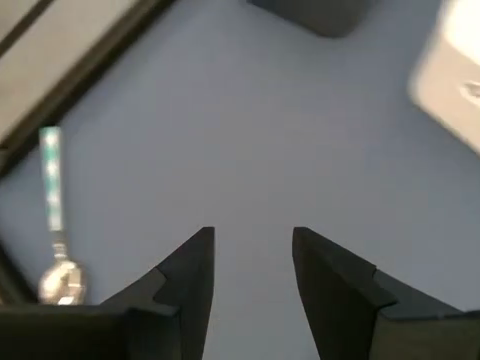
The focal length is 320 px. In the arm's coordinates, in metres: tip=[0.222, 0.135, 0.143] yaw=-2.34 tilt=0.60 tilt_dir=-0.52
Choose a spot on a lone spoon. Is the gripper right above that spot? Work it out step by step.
Lone spoon: at (55, 230)
Spot straight below the gripper: (269, 251)
Gap right in the picture ≈ -0.188 m
Gap up in the picture ≈ 0.020 m
Picture right, in the arm's axes = (cos(yaw), sin(yaw)) = (cos(-2.34), sin(-2.34)) = (-0.696, -0.718)
Picture up, in the arm's axes = (-sin(yaw), cos(yaw)) = (0.718, -0.696)
Move = gap right × picture right + gap up × picture up = -0.188 × (-0.696, -0.718) + 0.020 × (0.718, -0.696) = (0.145, 0.121) m
Target = tip + move = (0.222, 0.135) + (0.145, 0.121) = (0.367, 0.256) m
Distance to move = √(0.145² + 0.121²) = 0.189 m
Lined up (within 0.02 m)? 0.189 ≥ 0.02, so no
